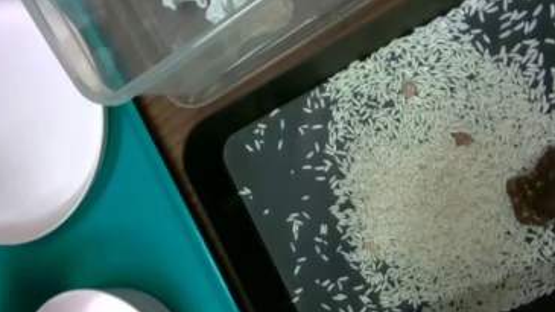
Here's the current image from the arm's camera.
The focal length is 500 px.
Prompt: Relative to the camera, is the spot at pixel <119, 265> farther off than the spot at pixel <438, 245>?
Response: yes

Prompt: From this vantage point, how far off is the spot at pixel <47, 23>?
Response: I'd estimate 234 millimetres.

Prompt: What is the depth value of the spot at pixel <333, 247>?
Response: Maybe 307 millimetres.

